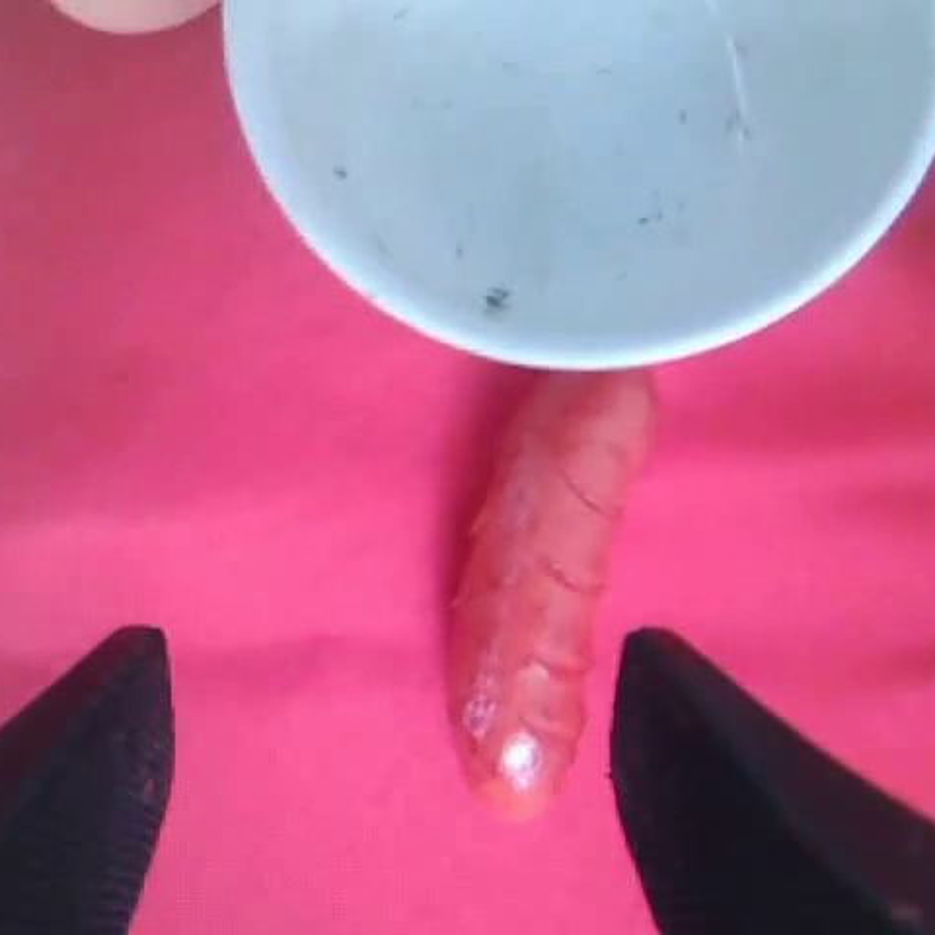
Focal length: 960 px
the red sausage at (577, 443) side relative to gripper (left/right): right
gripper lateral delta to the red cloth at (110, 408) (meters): 0.063 left
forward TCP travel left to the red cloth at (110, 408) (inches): 4.0
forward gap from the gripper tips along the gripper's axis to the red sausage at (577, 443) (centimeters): 7.5
